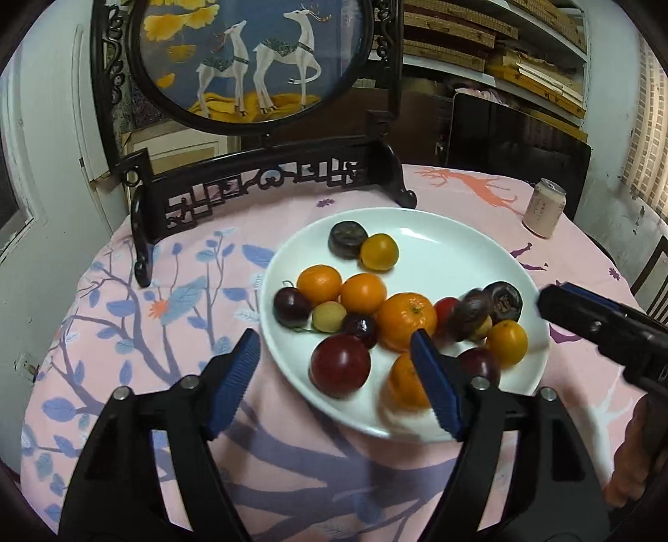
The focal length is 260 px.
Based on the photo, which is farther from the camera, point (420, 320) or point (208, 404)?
point (420, 320)

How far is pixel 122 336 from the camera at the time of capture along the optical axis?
0.183 meters

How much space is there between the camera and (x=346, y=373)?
0.448ft

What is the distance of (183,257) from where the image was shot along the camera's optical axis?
267mm

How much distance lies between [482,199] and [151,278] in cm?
53.6

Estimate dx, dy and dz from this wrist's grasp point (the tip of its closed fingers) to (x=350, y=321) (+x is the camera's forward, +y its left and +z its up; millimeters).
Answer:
(43, -12, -4)

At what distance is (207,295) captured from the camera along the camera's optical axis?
227mm

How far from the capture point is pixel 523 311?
0.627ft

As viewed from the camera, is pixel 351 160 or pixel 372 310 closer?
pixel 372 310

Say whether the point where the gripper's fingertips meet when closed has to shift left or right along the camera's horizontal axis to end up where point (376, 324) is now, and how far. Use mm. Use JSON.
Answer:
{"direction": "right", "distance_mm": 30}

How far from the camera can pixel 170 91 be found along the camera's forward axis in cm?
18.6

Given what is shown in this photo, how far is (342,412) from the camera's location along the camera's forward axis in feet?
0.436

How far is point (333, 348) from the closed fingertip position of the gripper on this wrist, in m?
0.019

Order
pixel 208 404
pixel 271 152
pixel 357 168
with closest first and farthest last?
pixel 208 404, pixel 271 152, pixel 357 168

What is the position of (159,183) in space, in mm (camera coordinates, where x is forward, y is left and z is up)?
(248, 212, 99)

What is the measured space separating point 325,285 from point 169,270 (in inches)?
7.55

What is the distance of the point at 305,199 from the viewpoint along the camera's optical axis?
0.369 metres

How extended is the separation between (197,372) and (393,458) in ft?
0.512

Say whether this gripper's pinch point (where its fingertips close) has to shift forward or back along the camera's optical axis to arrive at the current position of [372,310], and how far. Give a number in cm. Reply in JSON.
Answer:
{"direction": "forward", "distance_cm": 5.6}

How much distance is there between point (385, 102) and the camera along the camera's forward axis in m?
0.865

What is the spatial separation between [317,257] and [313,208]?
0.386 feet

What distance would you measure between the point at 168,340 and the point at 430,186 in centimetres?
45.6

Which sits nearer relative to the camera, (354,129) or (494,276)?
(494,276)

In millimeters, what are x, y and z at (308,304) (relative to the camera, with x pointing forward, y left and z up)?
(185, 18, -30)

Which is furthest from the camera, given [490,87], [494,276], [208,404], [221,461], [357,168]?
[490,87]

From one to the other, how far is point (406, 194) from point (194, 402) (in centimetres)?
36.0

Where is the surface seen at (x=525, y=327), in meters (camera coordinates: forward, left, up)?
(0.179, -0.173, -0.057)
